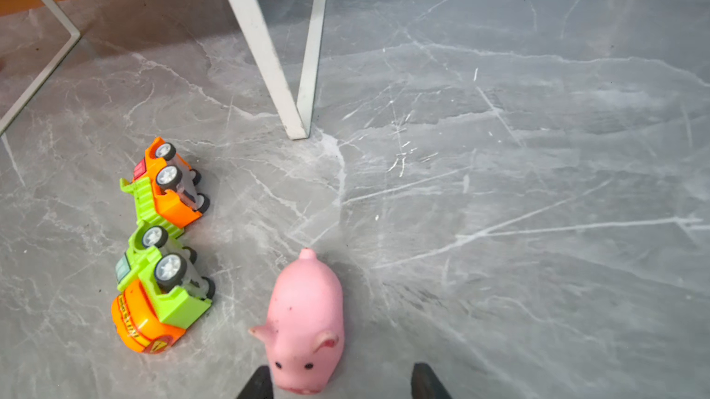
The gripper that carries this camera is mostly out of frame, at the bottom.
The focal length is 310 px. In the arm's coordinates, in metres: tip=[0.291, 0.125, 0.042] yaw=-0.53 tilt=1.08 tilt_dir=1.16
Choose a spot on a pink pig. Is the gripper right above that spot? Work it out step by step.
Pink pig: at (302, 333)
Spot straight below the gripper: (357, 390)
Error right in the image: about -0.014 m
Error up in the image: about 0.015 m
Image right, in the arm's axes = (cos(yaw), sin(yaw)) = (cos(-0.53), sin(-0.53)) = (0.863, -0.506)
Image up, in the arm's axes = (-sin(yaw), cos(yaw)) = (0.506, 0.863)
Move = error right * image right + error up * image up = -0.014 * (0.863, -0.506) + 0.015 * (0.506, 0.863) = (-0.004, 0.020) m
Goal = tip + move = (0.291, 0.125) + (-0.004, 0.020) = (0.287, 0.145) m
Length of the move = sqrt((-0.004)^2 + 0.020^2) = 0.02040 m
Lined up (within 0.02 m)? 0.02040 >= 0.02, so no
